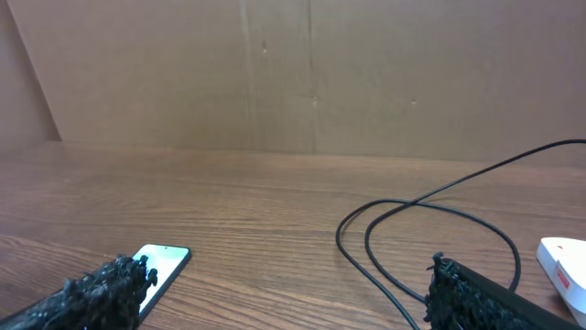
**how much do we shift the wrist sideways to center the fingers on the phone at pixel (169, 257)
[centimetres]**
Close to 15.6 cm left.

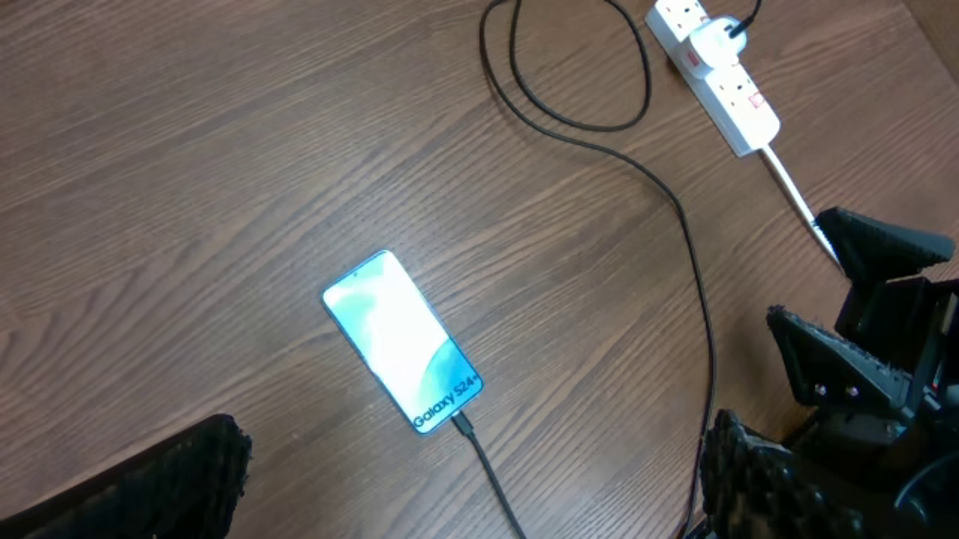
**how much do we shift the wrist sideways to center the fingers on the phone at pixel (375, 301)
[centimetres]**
Close to 9.6 cm left.

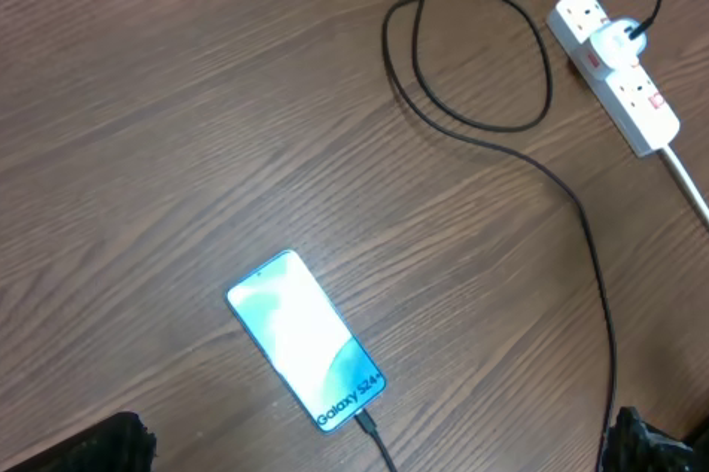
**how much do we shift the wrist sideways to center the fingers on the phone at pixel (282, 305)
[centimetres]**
Close to 9.3 cm left.

